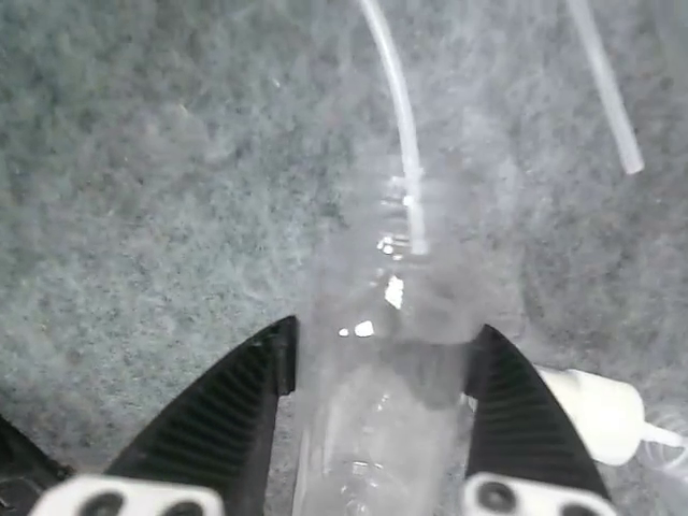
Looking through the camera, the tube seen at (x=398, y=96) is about 0.116 metres away.
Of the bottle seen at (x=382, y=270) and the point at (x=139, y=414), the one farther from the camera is the point at (x=139, y=414).
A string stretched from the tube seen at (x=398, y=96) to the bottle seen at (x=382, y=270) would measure 0.043 metres.
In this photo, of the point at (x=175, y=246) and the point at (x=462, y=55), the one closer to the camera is the point at (x=462, y=55).
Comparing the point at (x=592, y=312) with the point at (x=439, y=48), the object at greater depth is the point at (x=592, y=312).
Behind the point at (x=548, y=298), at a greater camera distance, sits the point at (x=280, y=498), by 0.024 metres.
